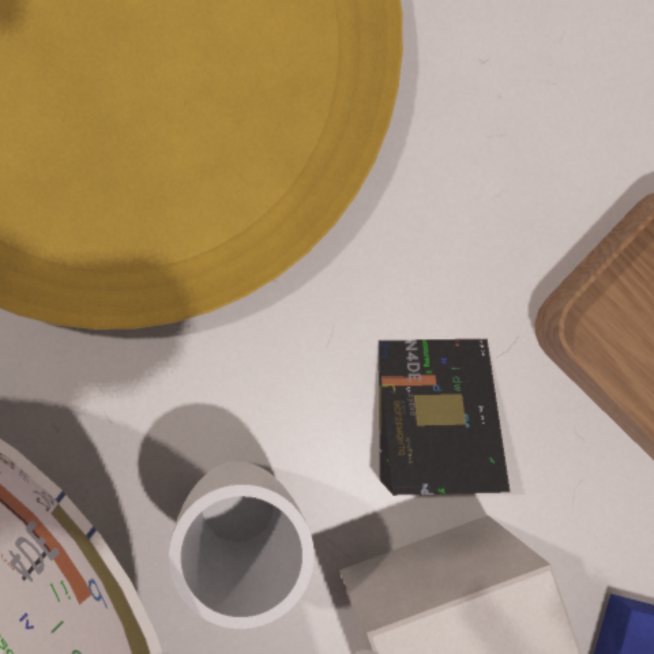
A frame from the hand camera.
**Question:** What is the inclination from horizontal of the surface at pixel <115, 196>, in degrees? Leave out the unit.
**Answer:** 0

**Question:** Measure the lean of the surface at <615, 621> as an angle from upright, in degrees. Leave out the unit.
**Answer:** 0

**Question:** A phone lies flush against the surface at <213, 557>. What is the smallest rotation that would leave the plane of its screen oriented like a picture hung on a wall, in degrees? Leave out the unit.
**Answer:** 6

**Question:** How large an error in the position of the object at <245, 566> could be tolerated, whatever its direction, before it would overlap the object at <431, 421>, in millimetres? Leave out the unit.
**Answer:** 37

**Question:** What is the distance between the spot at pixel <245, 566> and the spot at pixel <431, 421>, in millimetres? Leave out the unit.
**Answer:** 90

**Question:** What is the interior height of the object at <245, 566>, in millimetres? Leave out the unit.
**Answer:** 65

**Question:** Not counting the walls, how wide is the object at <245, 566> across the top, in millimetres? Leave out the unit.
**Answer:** 39

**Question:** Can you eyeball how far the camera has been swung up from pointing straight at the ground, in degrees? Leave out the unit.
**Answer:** 8

